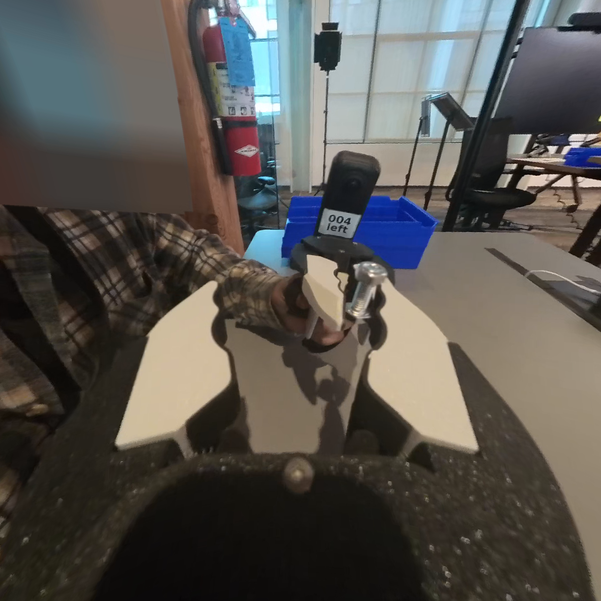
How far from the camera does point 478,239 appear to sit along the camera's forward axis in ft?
2.169

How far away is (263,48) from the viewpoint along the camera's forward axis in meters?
3.583

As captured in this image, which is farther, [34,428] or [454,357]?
[34,428]

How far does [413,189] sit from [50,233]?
549.4cm

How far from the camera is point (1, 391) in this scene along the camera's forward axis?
16.8cm

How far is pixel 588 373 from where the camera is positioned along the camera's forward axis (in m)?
0.302

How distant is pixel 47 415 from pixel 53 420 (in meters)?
0.011

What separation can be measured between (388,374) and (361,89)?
5388 mm

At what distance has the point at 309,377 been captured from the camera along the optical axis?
30.1cm

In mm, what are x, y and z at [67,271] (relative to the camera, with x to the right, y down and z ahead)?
(-200, -25, 216)

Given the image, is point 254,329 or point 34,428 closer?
point 34,428

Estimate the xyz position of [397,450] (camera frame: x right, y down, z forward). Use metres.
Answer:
(0.025, 0.039, 0.066)

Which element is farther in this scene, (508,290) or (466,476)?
(508,290)

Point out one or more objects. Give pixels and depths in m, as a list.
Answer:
- fire extinguisher (240, 143): 0.666 m

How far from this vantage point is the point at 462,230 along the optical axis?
2595mm

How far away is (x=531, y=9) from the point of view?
3.526 metres

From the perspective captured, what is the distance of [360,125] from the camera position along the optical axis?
171.30 inches

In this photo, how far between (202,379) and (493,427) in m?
0.077
